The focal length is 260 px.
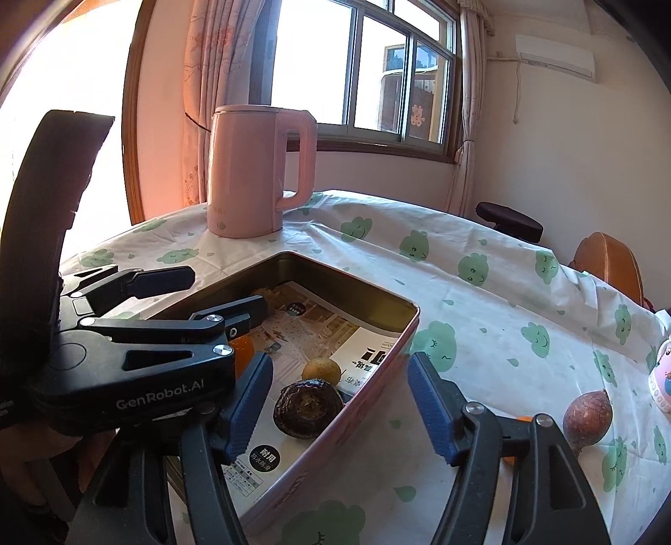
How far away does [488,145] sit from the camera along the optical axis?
180.5 centimetres

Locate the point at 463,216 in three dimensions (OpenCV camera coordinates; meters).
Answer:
(1.136, -0.661, 2.078)

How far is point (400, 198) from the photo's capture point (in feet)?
5.65

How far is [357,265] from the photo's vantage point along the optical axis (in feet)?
1.05

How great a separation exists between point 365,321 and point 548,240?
2.40 m

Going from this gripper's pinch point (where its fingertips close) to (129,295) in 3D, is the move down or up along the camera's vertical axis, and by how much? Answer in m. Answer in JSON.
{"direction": "up", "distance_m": 0.032}

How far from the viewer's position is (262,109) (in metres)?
0.29

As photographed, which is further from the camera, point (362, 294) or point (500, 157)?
point (500, 157)

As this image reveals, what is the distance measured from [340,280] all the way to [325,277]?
0.02 metres

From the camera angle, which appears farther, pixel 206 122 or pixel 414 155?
pixel 414 155

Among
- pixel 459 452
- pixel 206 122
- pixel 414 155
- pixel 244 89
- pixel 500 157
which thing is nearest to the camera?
pixel 459 452

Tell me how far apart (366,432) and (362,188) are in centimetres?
149.5

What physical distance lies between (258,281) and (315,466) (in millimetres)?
178

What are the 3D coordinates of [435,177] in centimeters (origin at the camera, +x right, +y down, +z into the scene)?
(79.4, -90.8, 186.4)

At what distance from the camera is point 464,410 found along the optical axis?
0.241ft

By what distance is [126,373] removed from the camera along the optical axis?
0.06m

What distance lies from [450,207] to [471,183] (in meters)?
0.31

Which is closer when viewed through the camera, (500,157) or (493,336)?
(493,336)

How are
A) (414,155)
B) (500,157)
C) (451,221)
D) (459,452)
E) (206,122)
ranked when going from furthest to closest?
(500,157) → (414,155) → (206,122) → (451,221) → (459,452)

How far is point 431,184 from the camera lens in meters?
1.86

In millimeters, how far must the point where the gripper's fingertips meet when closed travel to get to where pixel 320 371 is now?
42

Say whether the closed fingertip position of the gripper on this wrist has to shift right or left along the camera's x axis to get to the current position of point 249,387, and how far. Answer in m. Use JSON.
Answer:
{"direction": "left", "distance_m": 0.035}

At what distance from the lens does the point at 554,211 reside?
5.177ft

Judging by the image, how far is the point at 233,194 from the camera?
35.6 cm

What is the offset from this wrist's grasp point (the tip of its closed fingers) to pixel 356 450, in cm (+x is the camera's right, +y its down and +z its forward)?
(1.0, 6.3, 0.7)

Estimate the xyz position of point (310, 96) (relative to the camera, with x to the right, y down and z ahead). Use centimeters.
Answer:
(-14.4, -100.7, 106.5)

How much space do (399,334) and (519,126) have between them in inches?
99.33
